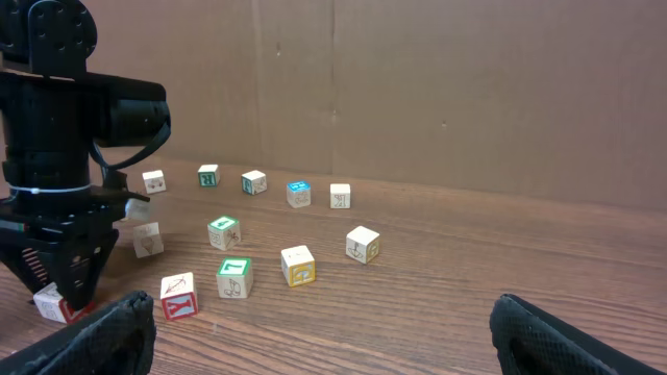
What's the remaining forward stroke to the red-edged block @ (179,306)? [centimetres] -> 17.2 cm
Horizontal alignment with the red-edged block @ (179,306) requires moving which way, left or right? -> Left
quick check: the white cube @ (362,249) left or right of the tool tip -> Right
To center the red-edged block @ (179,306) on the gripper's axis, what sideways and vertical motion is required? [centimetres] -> Left by 14.5 cm, down by 16.8 cm
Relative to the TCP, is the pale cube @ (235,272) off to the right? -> No
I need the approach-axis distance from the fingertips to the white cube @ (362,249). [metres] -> 0.260 m
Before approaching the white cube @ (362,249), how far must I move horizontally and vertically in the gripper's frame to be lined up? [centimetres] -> Right by 3.5 cm, down by 16.2 cm
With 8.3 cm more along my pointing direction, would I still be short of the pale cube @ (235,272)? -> Yes
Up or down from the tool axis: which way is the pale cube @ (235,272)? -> Down
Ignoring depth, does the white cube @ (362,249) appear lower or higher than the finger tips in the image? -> Higher
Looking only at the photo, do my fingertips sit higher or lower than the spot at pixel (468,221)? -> Lower
